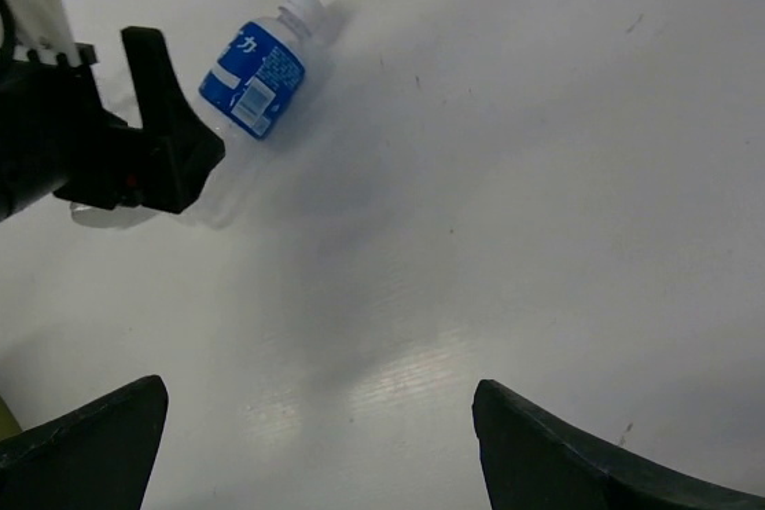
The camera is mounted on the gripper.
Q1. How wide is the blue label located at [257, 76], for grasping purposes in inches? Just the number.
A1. 2.4

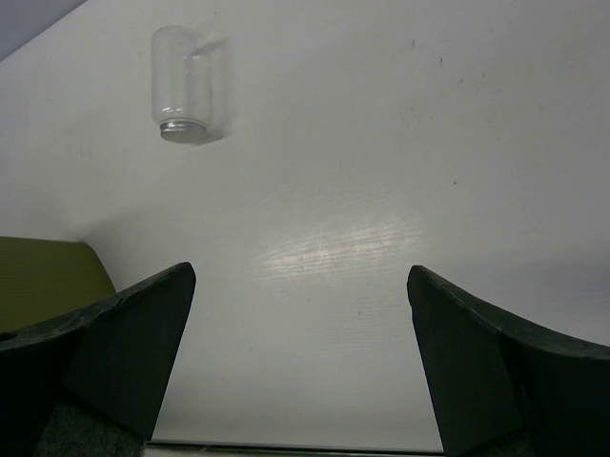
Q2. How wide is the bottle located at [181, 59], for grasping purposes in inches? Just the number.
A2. 2.9

